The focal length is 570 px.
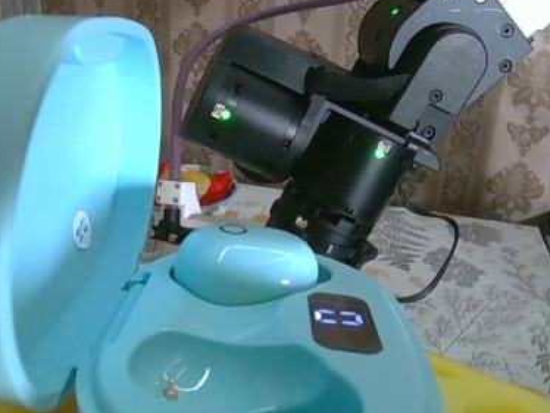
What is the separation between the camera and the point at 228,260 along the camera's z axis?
0.08 m

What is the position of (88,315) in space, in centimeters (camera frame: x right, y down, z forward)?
(-2.5, 1.5, 7.7)

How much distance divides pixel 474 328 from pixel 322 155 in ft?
0.84

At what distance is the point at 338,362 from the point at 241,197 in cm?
63.9

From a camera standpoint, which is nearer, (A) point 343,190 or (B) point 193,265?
(B) point 193,265

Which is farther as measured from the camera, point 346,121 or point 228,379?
point 346,121

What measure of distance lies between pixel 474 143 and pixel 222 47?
50.3 cm

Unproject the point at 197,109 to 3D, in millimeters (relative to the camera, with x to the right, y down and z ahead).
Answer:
(-39, -49, 285)

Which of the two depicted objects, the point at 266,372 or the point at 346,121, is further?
the point at 346,121

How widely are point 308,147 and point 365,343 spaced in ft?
0.83

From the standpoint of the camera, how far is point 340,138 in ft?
1.01

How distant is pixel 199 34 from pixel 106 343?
28.29 inches

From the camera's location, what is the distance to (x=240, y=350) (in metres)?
0.07

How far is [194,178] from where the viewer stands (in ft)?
1.93

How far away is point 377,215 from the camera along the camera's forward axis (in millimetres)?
321

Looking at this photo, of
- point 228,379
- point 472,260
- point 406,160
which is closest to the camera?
point 228,379

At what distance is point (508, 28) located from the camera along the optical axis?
280 millimetres

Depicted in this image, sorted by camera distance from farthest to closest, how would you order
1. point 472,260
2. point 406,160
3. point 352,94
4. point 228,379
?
point 472,260 > point 406,160 > point 352,94 > point 228,379

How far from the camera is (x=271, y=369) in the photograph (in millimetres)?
67

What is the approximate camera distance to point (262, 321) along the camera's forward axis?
74 millimetres

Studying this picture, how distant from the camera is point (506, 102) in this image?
682 mm

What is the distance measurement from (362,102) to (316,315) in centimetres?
23.4

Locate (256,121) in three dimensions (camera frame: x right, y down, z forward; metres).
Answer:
(-0.010, -0.044, 0.291)
